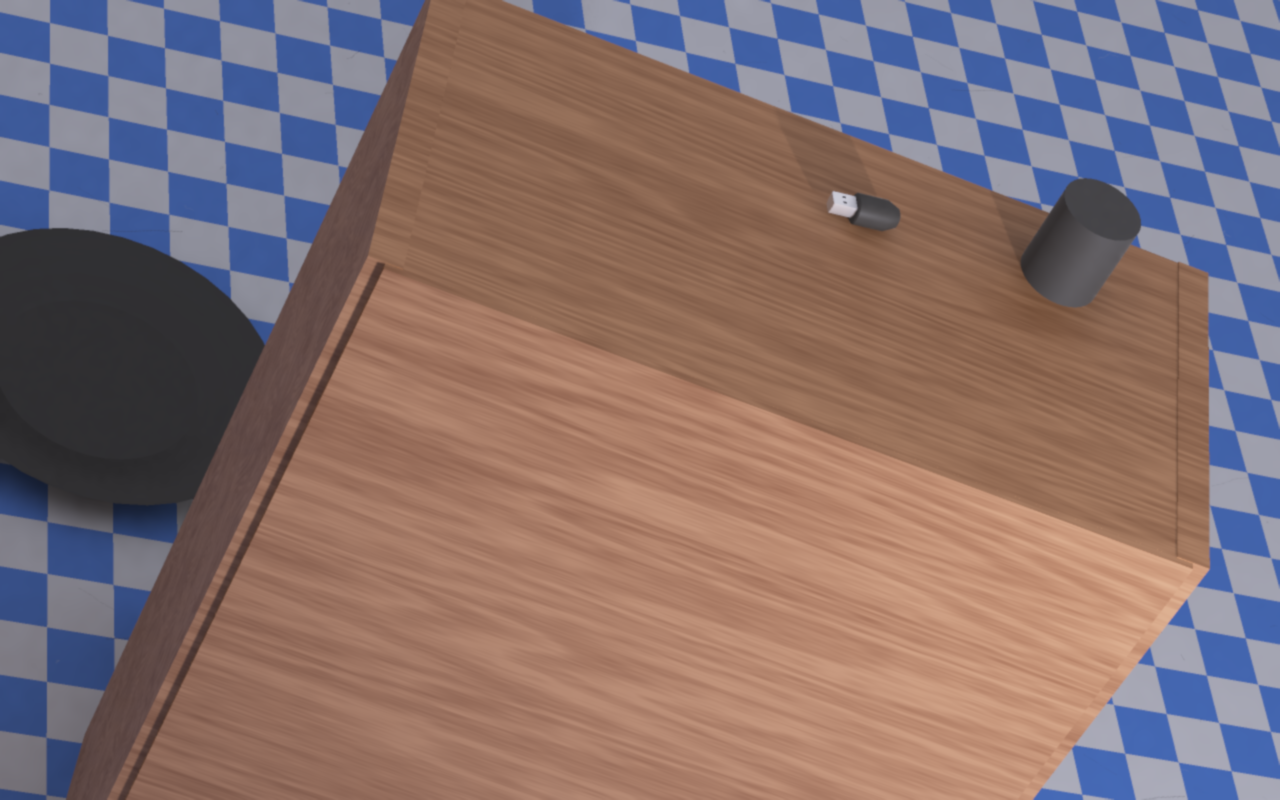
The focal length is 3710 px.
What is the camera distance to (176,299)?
236.2 centimetres

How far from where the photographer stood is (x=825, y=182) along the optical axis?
1.729m

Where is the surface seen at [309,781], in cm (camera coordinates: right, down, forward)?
(-16.1, 18.6, 181.1)

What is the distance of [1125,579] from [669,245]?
0.252 m

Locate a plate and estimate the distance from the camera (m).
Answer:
[115,366], 2.315 m

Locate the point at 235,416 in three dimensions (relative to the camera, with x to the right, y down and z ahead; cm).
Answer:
(-20.8, 0.9, 191.4)

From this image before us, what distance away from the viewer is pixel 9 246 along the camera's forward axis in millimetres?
2330

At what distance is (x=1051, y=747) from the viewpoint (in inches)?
68.37

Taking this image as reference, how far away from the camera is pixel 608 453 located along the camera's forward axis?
1.636m

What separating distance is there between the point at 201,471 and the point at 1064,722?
0.725 meters

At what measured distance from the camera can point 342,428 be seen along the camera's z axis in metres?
1.644

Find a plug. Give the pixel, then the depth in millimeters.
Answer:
(865, 210), 1708 millimeters

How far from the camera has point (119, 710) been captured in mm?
1956

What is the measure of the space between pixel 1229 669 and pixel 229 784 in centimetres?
93.1

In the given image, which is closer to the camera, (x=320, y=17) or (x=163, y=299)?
(x=163, y=299)

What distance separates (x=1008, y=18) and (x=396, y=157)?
1.388 m

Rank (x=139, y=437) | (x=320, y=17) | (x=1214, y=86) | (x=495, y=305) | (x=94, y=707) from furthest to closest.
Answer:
(x=1214, y=86)
(x=320, y=17)
(x=139, y=437)
(x=94, y=707)
(x=495, y=305)

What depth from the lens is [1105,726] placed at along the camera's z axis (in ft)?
8.024

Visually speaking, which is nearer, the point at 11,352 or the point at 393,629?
the point at 393,629
